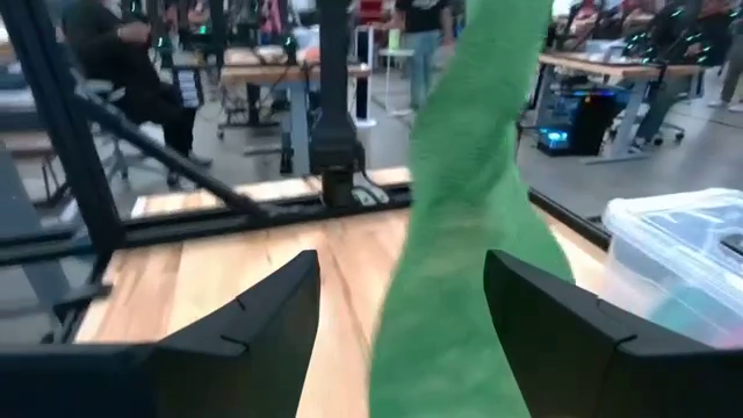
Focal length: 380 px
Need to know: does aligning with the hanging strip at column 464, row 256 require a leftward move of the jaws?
no
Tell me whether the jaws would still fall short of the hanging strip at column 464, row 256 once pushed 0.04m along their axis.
no
